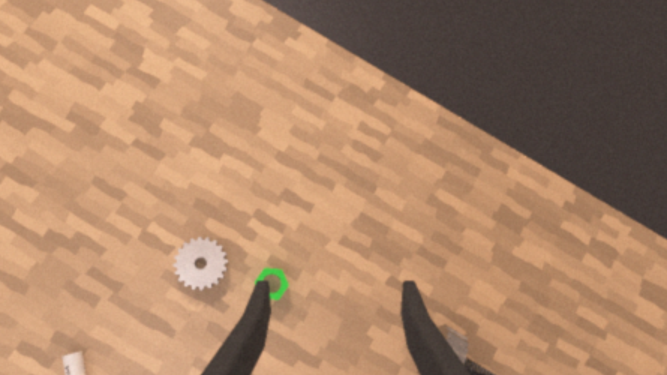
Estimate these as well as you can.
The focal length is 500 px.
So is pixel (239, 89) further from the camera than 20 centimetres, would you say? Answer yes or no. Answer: Yes.
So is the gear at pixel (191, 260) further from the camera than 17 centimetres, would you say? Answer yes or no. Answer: Yes.
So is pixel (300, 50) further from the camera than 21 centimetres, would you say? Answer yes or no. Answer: Yes.
